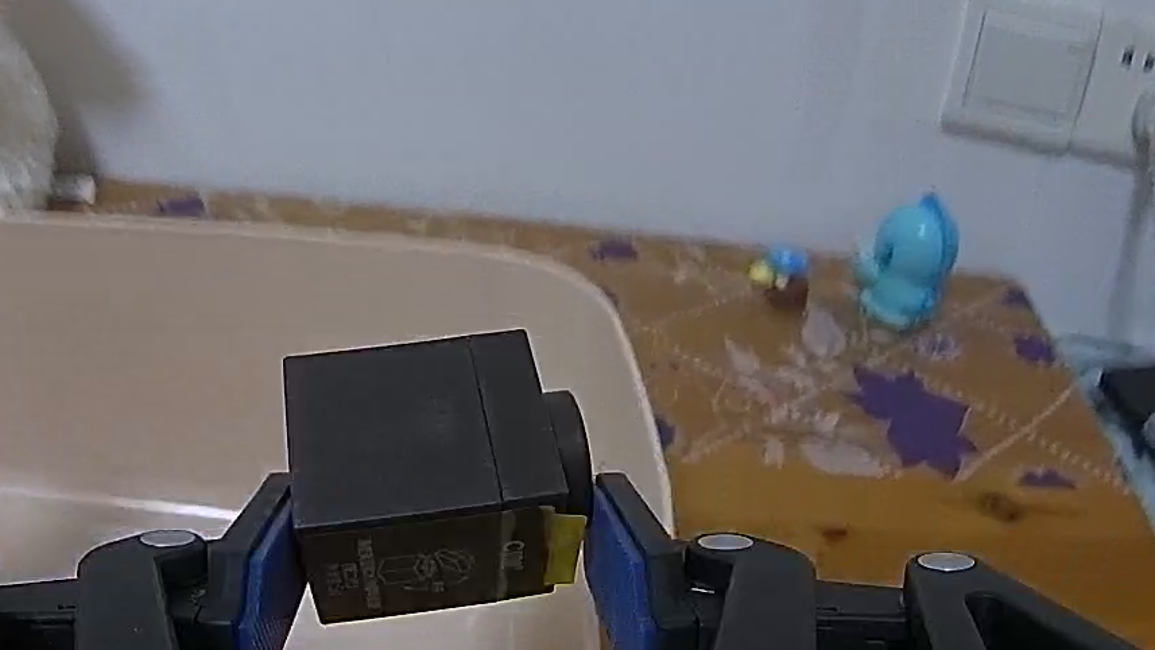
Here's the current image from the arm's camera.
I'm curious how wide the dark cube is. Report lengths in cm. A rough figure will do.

3 cm

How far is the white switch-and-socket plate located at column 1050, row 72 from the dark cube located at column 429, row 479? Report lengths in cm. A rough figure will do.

53 cm

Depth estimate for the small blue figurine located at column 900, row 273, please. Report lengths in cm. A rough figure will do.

49 cm

